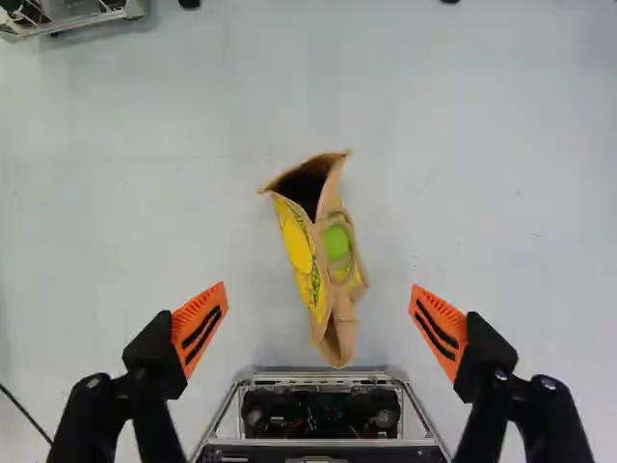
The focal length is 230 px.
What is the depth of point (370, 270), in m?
0.79
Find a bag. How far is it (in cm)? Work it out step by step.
Location: (320, 262)
Endpoints: (303, 163), (329, 365)
Size in pixels = √((329 - 303)² + (365 - 163)²) = 204 px
True size ≈ 43.9 cm
Distance = focal length · true size / size in pixels = 230 · 43.9 / 204 = 49.5 cm
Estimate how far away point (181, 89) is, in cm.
76.7
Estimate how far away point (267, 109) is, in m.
0.77
